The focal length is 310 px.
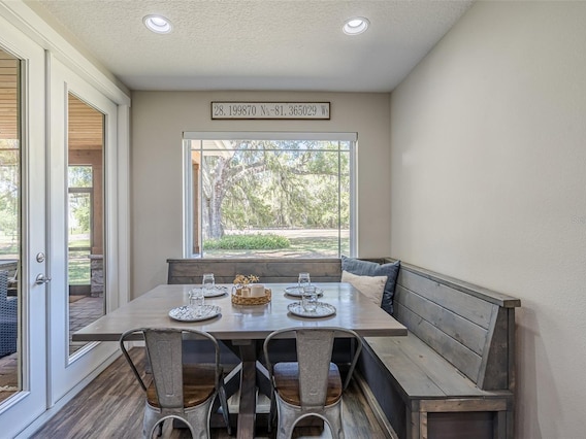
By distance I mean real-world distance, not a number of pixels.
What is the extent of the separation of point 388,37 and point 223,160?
1868mm

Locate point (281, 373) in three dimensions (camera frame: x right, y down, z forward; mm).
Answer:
(-69, 862, 1734)

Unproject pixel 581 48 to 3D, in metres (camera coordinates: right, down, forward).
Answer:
(1.15, -0.68, 1.29)

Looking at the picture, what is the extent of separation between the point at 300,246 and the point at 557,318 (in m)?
2.22

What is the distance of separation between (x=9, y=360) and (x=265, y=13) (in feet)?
8.51

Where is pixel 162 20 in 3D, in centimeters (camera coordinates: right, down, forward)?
(-85, -130, 198)

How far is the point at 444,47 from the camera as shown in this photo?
7.37 feet

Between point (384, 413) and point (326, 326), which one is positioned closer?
point (326, 326)

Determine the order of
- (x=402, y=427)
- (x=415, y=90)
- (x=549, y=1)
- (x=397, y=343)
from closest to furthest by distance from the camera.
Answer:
(x=549, y=1)
(x=402, y=427)
(x=397, y=343)
(x=415, y=90)

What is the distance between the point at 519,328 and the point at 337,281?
1.61 meters

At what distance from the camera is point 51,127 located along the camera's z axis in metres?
1.99

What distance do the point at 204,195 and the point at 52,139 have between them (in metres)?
1.46

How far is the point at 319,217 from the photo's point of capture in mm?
3349

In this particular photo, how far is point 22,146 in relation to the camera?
178 cm

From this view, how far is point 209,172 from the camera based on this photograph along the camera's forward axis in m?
3.27

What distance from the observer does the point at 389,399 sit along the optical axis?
1.89m

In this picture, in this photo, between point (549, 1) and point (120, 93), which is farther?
point (120, 93)

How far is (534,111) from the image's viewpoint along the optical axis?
1.52 m

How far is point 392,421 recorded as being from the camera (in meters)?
1.84

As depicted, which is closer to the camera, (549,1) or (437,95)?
(549,1)

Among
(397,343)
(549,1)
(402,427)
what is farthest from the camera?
(397,343)

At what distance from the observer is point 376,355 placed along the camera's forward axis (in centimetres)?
204

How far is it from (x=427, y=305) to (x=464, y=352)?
456 mm
